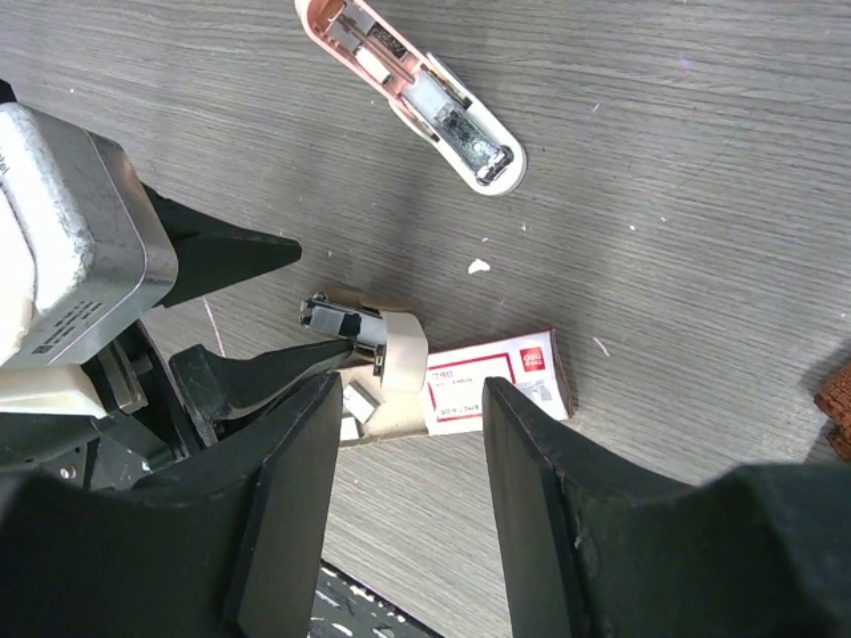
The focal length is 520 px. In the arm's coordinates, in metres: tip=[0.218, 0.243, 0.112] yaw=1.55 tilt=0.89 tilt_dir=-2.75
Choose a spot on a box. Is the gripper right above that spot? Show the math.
Box: pixel (527, 359)
Spot straight below the gripper: (504, 351)
Offset right in the picture ≈ 0.011 m
Offset up in the picture ≈ -0.003 m
Picture right, in the arm's axes = (cos(yaw), sin(yaw)) = (cos(1.55), sin(1.55)) = (0.021, 1.000)
Picture up, in the arm's axes = (-sin(yaw), cos(yaw)) = (-1.000, 0.021)
Move = offset right × picture right + offset up × picture up = 0.011 × (0.021, 1.000) + (-0.003) × (-1.000, 0.021) = (0.003, 0.011) m
Target = tip + move = (0.218, 0.243) + (0.003, 0.011) = (0.221, 0.254) m
Length of the move = √(0.003² + 0.011²) = 0.011 m
Lined up (within 0.02 m)? 0.011 < 0.02, so yes
